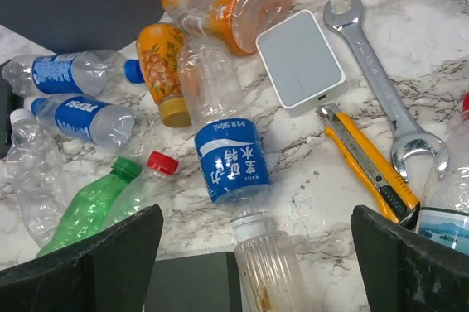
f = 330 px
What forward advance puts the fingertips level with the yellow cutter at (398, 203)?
about 2.9 inches
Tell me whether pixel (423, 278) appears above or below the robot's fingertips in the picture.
below
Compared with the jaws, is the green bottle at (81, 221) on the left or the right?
left
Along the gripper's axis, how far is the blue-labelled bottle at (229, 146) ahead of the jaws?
about 5.1 inches
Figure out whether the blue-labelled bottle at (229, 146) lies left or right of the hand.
left
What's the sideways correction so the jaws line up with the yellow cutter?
4.6 inches to the right
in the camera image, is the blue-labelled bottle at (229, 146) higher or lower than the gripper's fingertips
higher
